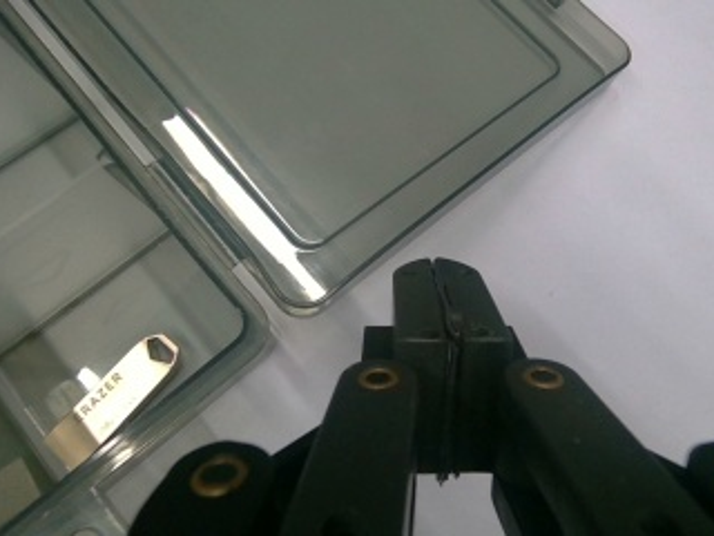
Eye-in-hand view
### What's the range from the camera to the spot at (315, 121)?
Estimated at 15.2 cm.

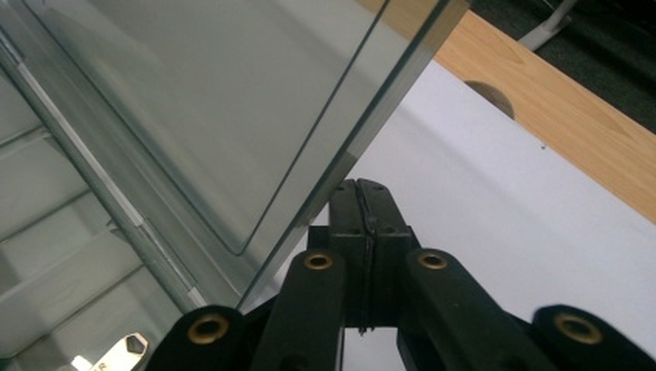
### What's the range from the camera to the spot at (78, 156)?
Estimated at 10.8 cm.

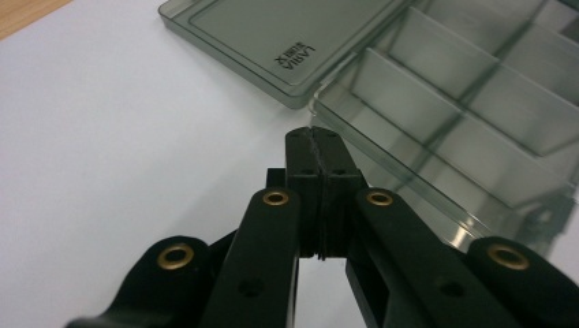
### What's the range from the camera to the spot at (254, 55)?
Estimated at 20.0 cm.

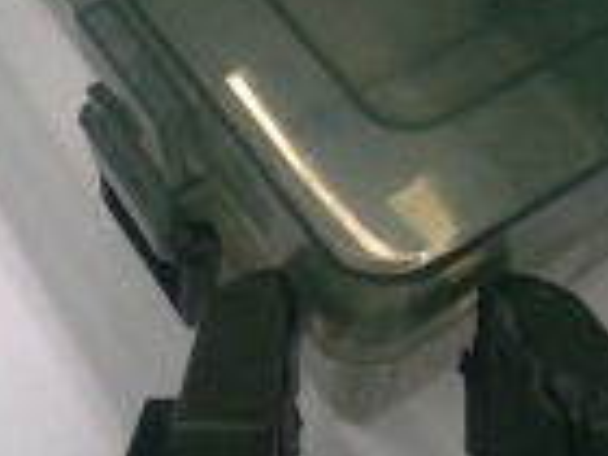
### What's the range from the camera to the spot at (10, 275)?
Estimated at 14.5 cm.

